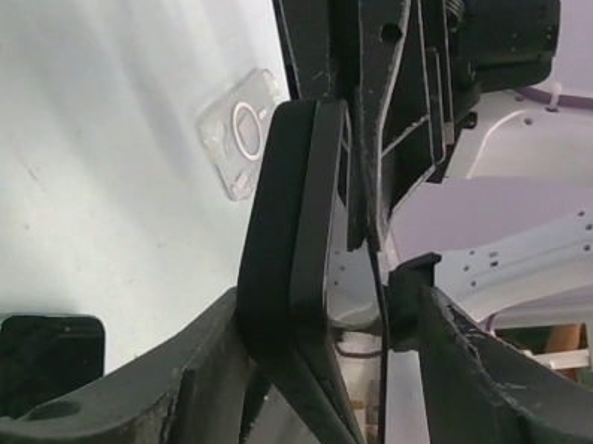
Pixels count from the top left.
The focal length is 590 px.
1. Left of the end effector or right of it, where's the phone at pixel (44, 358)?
left
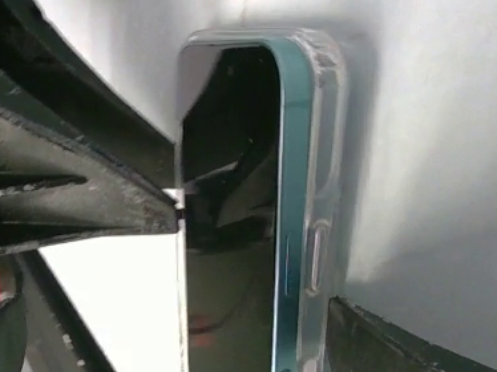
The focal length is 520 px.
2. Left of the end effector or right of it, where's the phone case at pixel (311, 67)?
right
